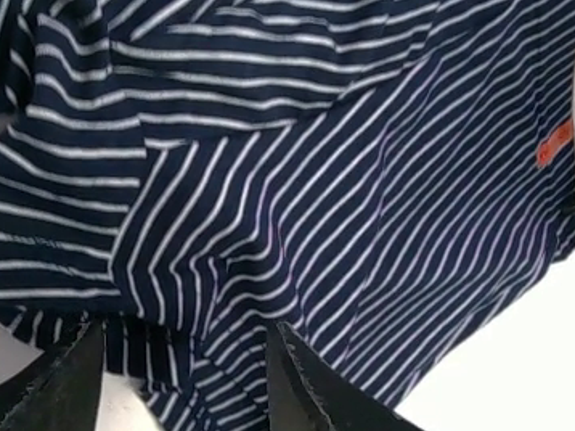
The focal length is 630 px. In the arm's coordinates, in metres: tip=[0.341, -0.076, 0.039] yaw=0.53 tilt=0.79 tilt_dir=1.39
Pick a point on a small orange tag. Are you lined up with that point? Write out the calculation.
Small orange tag: pixel (561, 137)
Spot straight below the gripper: (142, 300)
Offset right in the picture ≈ 0.209 m
Offset up in the picture ≈ 0.030 m
Picture right, in the arm's axes = (cos(yaw), sin(yaw)) = (cos(0.53), sin(0.53)) = (0.863, 0.506)
Picture up, in the arm's axes = (-sin(yaw), cos(yaw)) = (-0.506, 0.863)
Move = offset right × picture right + offset up × picture up = 0.209 × (0.863, 0.506) + 0.030 × (-0.506, 0.863) = (0.165, 0.132) m
Goal = tip + move = (0.341, -0.076) + (0.165, 0.132) = (0.506, 0.056) m
Distance to move = √(0.165² + 0.132²) = 0.211 m
Lined up (within 0.02 m)? 0.211 ≥ 0.02, so no
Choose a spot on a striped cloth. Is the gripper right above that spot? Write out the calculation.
Striped cloth: pixel (277, 60)
Spot straight below the gripper: (142, 300)
Offset right in the picture ≈ 0.041 m
Offset up in the picture ≈ 0.063 m
Picture right, in the arm's axes = (cos(yaw), sin(yaw)) = (cos(0.53), sin(0.53)) = (0.863, 0.506)
Picture up, in the arm's axes = (-sin(yaw), cos(yaw)) = (-0.506, 0.863)
Move = offset right × picture right + offset up × picture up = 0.041 × (0.863, 0.506) + 0.063 × (-0.506, 0.863) = (0.004, 0.075) m
Goal = tip + move = (0.341, -0.076) + (0.004, 0.075) = (0.345, -0.001) m
Distance to move = √(0.004² + 0.075²) = 0.075 m
Lined up (within 0.02 m)? 0.075 ≥ 0.02, so no
